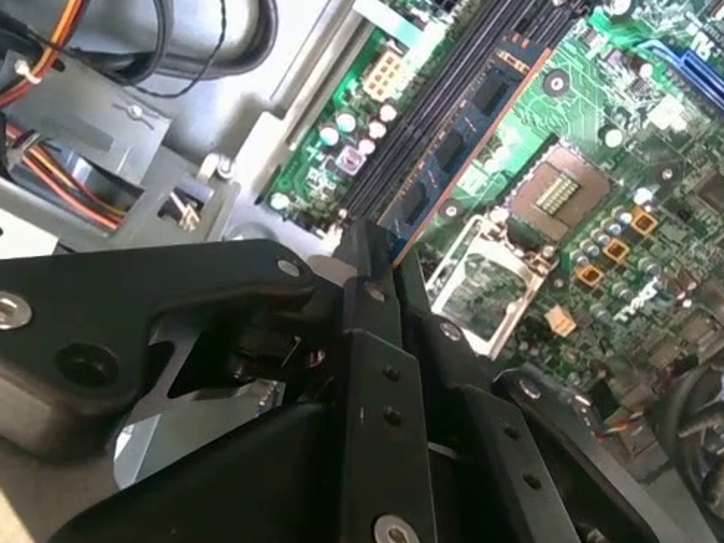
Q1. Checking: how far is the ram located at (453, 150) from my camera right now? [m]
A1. Around 0.145 m.

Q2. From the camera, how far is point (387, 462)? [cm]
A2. Around 7.3 cm.

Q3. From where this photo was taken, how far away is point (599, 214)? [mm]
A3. Around 293 mm.

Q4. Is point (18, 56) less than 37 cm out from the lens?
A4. Yes.

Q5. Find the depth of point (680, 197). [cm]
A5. Around 28.9 cm.

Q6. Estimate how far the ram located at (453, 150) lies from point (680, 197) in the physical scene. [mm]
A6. Around 199 mm.

